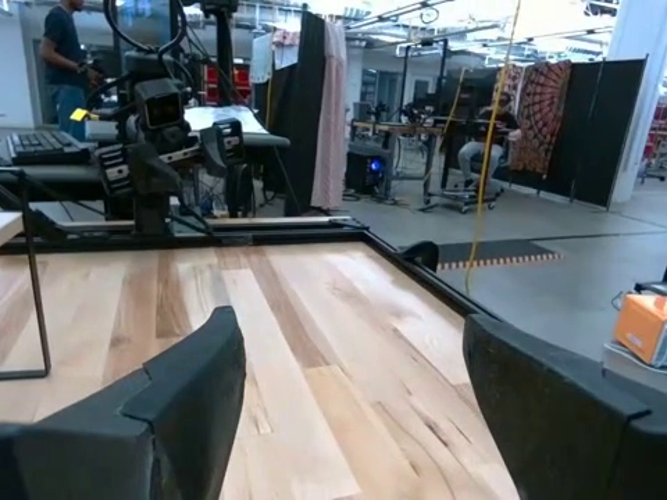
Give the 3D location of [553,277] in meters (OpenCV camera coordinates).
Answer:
(1.549, 0.192, 3.229)

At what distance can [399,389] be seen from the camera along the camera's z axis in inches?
16.15

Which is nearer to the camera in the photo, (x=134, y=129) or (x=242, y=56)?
(x=134, y=129)

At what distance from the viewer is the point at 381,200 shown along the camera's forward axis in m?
5.22

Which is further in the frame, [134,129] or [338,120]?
[338,120]

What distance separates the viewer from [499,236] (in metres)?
4.06

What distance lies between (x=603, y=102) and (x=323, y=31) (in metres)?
3.56

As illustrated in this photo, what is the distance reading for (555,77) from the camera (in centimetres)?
549.9

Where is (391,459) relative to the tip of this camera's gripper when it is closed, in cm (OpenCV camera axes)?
(3.5, 13.3, 21.9)

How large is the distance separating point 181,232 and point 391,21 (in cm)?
528.9

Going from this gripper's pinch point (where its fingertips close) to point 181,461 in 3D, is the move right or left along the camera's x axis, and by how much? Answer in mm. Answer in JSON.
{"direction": "left", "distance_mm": 30}

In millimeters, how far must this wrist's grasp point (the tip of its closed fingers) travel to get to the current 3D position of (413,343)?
400

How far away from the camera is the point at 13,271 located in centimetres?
58.3

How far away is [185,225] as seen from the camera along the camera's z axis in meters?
0.77

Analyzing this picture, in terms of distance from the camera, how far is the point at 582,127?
5.45m

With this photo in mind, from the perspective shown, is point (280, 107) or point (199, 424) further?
point (280, 107)

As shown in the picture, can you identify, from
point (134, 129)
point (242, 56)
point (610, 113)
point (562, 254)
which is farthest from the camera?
point (610, 113)

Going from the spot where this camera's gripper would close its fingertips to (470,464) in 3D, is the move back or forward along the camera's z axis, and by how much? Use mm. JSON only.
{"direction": "forward", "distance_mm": 220}

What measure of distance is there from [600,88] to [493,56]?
4.113 ft

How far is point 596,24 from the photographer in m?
5.24

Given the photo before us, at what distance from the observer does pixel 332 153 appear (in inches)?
162.06

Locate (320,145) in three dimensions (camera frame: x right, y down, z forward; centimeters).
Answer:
(-12.2, -92.9, 401.3)

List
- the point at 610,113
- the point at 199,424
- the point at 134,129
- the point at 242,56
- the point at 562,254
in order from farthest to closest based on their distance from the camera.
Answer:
the point at 610,113 > the point at 242,56 > the point at 562,254 > the point at 134,129 > the point at 199,424

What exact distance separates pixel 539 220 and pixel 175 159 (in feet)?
15.90

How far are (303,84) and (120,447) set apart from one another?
153.56 inches

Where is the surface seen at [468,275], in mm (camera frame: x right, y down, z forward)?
(925, 177, 3131)

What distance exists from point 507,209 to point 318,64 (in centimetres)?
277.7
